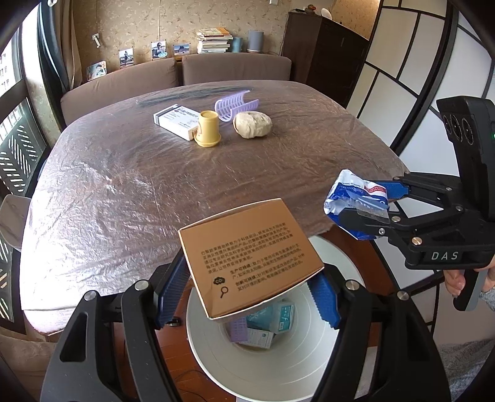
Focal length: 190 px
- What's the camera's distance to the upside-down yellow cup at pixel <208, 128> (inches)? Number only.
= 8.8
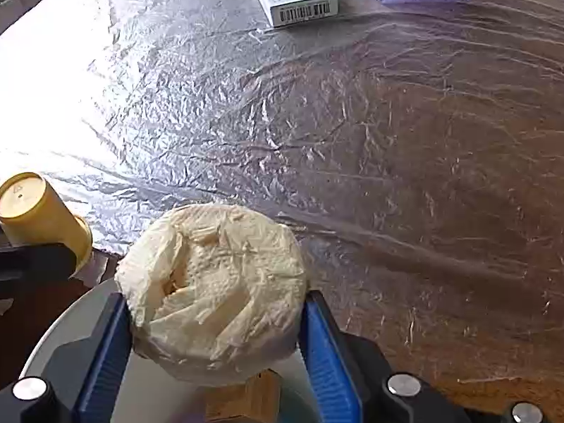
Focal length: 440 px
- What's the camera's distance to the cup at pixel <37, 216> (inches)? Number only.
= 6.0
